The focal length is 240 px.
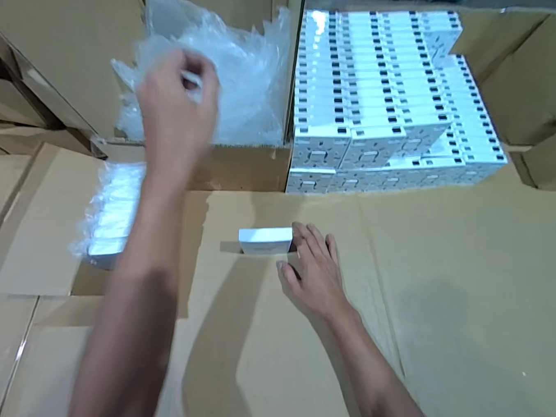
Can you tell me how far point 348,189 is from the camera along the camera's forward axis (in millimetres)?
512

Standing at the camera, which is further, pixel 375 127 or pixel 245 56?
pixel 245 56

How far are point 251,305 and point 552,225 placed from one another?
2.980 ft

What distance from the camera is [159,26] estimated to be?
0.454 m

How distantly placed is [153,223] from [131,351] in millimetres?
118

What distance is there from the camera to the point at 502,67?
59.9 cm

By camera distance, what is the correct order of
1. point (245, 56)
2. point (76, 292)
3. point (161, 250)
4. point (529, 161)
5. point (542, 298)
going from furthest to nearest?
1. point (542, 298)
2. point (529, 161)
3. point (245, 56)
4. point (76, 292)
5. point (161, 250)

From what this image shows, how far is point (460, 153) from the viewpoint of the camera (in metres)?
0.467

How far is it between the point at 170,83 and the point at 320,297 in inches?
13.61

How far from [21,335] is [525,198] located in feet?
4.158

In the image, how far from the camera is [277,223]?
482 mm

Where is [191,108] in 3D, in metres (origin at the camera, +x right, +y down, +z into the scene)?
(-0.083, -0.097, 0.229)

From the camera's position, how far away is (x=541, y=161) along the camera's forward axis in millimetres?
542

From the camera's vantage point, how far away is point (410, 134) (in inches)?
15.69

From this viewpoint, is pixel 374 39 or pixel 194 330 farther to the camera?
pixel 374 39

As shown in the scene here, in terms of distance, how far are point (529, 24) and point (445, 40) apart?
0.673 feet

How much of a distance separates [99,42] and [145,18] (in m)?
0.102

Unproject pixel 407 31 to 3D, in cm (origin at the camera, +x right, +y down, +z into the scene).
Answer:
(25.8, -35.3, 47.3)

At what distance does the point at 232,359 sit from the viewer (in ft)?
1.239

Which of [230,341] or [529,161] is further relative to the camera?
[529,161]

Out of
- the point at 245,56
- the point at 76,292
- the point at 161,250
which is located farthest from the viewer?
the point at 245,56

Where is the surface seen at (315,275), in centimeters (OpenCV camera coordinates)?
(6.1, 10.9, 38.6)

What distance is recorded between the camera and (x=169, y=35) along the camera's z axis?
47.1 centimetres
